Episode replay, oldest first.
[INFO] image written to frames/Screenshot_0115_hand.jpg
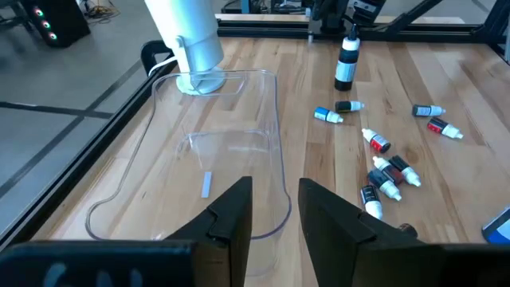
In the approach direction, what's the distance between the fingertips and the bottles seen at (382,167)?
22.2 cm.
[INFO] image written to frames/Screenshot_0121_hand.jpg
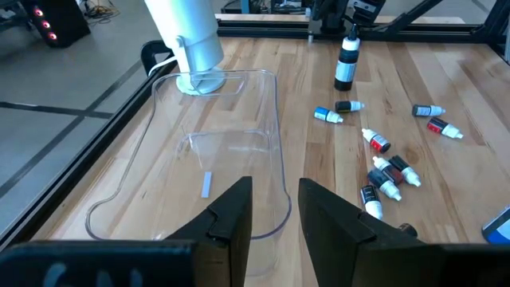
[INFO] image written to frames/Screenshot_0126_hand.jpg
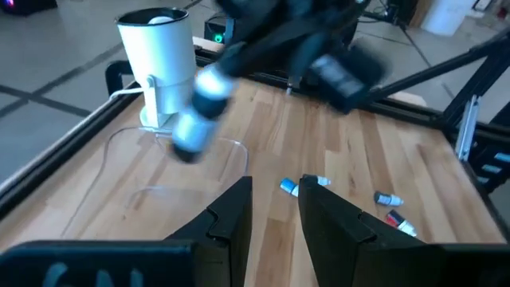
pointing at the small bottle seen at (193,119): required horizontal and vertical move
6.4 cm to the left and 0.2 cm up, then it's aligned.
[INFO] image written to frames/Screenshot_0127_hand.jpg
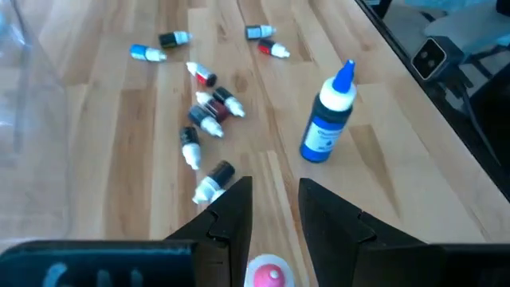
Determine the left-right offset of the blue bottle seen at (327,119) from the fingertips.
Looks like 5.1 cm to the right.
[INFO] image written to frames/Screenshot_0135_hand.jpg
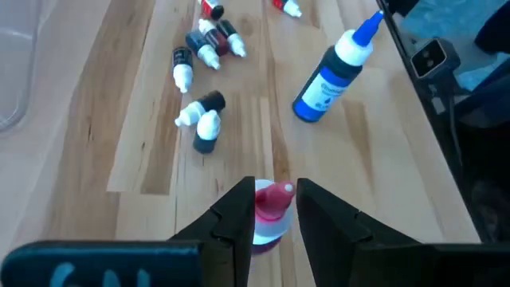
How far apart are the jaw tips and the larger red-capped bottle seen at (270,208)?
It's 1.0 cm.
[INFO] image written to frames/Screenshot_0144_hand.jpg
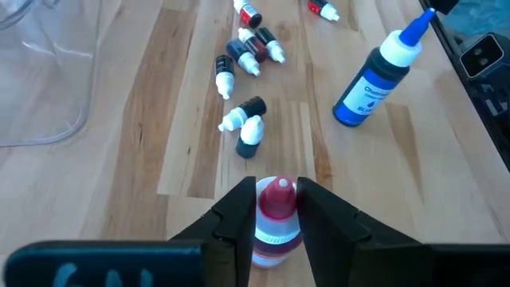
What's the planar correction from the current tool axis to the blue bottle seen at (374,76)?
Shift 8.8 cm to the right and 3.7 cm up.
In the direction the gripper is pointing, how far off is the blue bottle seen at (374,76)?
The blue bottle seen at (374,76): 12.6 cm.
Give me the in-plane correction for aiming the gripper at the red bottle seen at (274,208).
Go 0.3 cm to the left and 0.4 cm down.
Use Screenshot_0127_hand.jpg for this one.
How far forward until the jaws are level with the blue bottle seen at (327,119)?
12.4 cm along the approach axis.
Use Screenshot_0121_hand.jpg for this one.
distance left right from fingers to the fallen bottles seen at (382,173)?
15.6 cm to the right to line up with the fallen bottles seen at (382,173).
